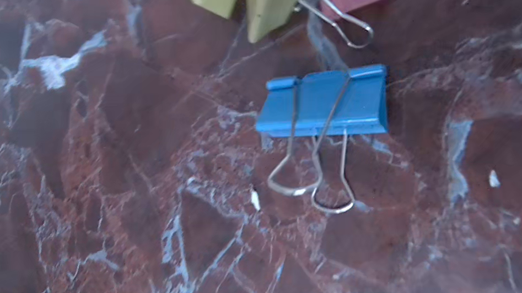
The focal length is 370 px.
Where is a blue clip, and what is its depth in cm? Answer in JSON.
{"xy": [361, 108], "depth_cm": 14.0}
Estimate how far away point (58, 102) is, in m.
0.25
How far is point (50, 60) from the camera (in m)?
0.25
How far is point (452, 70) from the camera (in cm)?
14.1
